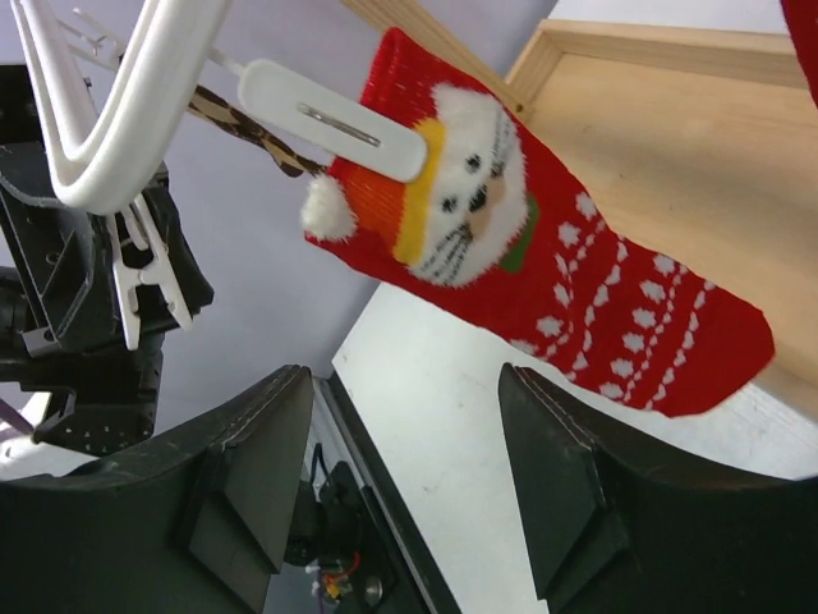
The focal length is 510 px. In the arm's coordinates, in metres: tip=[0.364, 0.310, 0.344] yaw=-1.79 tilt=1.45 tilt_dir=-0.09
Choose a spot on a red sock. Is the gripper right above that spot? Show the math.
Red sock: pixel (495, 236)
Spot straight below the gripper: (753, 500)
Offset right in the image ≈ 0.023 m (measured parallel to the ground, though from here the point appears left of the landing spot)
Offset up in the image ≈ 0.050 m
Image right, in the arm's axes = (cos(yaw), sin(yaw)) = (cos(-1.79), sin(-1.79)) = (-0.217, -0.976)
Image up, in the arm's axes = (-sin(yaw), cos(yaw)) = (0.976, -0.217)
Move = offset right × image right + offset up × image up = 0.023 × (-0.217, -0.976) + 0.050 × (0.976, -0.217) = (0.044, -0.033) m
New position = tip + move = (0.364, 0.310) + (0.044, -0.033) = (0.408, 0.277) m
Length of the move = √(0.044² + (-0.033)²) = 0.055 m
Lined up (within 0.02 m)? 0.055 ≥ 0.02, so no
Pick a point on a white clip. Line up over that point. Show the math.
White clip: pixel (157, 274)
Spot straight below the gripper: (753, 500)
Offset right in the image ≈ -0.109 m
Offset up in the image ≈ 0.065 m
Image right, in the arm's axes = (cos(yaw), sin(yaw)) = (cos(-1.79), sin(-1.79)) = (-0.217, -0.976)
Image up, in the arm's axes = (-sin(yaw), cos(yaw)) = (0.976, -0.217)
Move = offset right × image right + offset up × image up = -0.109 × (-0.217, -0.976) + 0.065 × (0.976, -0.217) = (0.087, 0.092) m
New position = tip + move = (0.364, 0.310) + (0.087, 0.092) = (0.451, 0.402) m
Length of the move = √(0.087² + 0.092²) = 0.127 m
Lined up already (within 0.02 m)? 0.127 ≥ 0.02, so no
